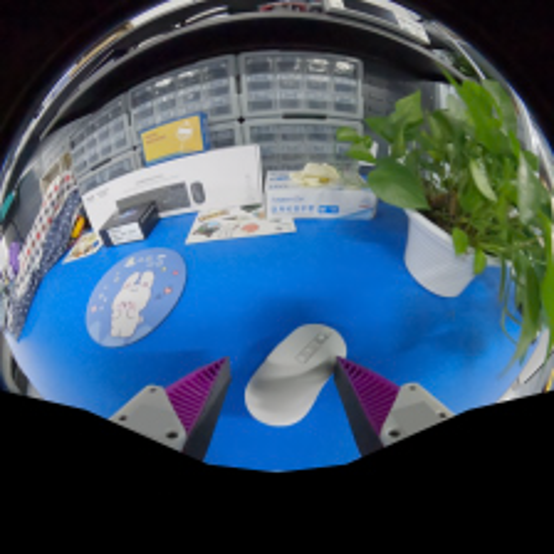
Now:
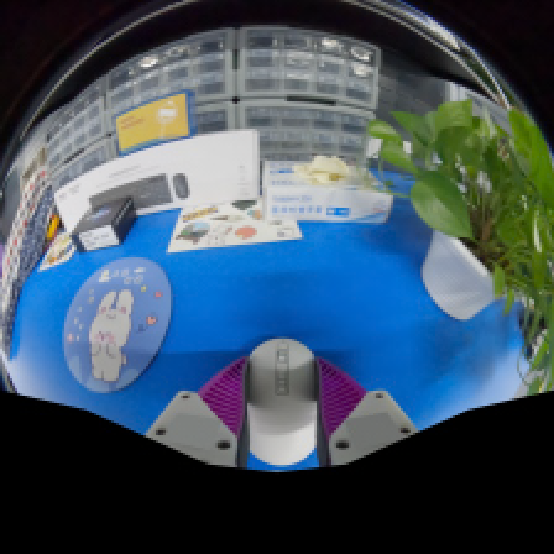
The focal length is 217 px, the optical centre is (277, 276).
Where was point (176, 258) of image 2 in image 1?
[192, 247]
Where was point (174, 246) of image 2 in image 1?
[191, 239]
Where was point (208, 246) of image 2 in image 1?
[219, 238]
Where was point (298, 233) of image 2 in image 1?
[293, 227]
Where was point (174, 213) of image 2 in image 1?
[192, 215]
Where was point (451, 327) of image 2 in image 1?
[433, 303]
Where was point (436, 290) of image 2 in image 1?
[417, 271]
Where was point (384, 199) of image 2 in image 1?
[369, 196]
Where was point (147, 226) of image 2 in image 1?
[168, 225]
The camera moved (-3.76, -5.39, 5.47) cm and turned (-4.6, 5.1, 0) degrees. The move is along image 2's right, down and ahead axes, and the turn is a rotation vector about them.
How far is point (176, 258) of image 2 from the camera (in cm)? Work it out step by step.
In image 1: (192, 247)
Lens distortion: too large to triangulate
Depth by eye ≈ 29.4 cm
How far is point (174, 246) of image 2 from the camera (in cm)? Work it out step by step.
In image 1: (191, 239)
Lens distortion: too large to triangulate
Depth by eye ≈ 31.0 cm
